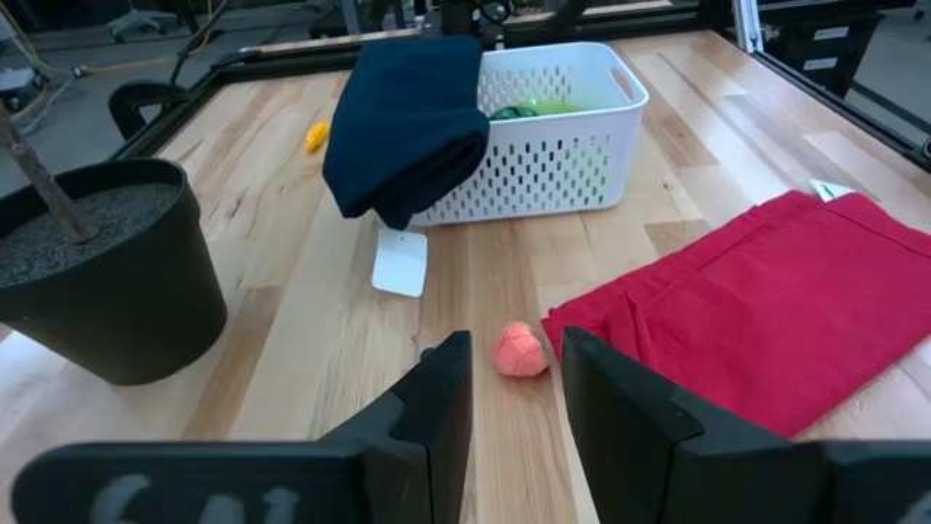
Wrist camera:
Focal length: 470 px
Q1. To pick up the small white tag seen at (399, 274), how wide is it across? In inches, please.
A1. 1.3 inches.

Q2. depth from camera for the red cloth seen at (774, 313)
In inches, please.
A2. 10.5 inches.

